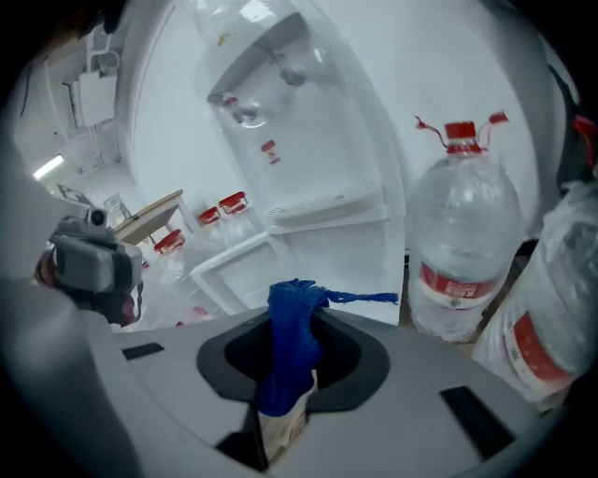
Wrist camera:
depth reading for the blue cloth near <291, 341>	3.1 inches
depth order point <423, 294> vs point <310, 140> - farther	point <423, 294>
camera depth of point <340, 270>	15.8 inches
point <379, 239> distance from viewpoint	11.0 inches
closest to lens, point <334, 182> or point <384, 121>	point <384, 121>
